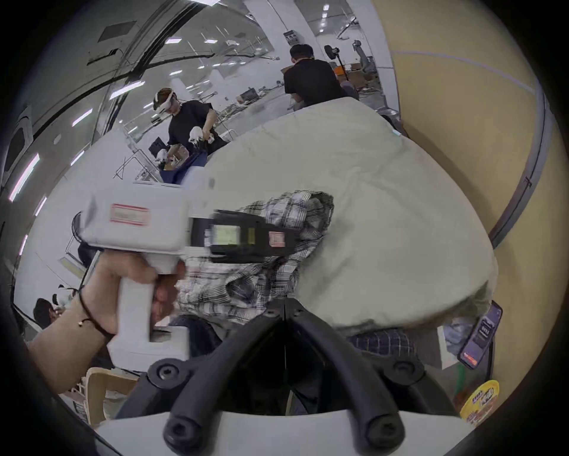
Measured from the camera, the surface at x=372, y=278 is 0.211 m away.
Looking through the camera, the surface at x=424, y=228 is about 0.211 m away.
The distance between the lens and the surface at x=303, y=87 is 1.060 m.
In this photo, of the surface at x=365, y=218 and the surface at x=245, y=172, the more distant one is the surface at x=245, y=172.
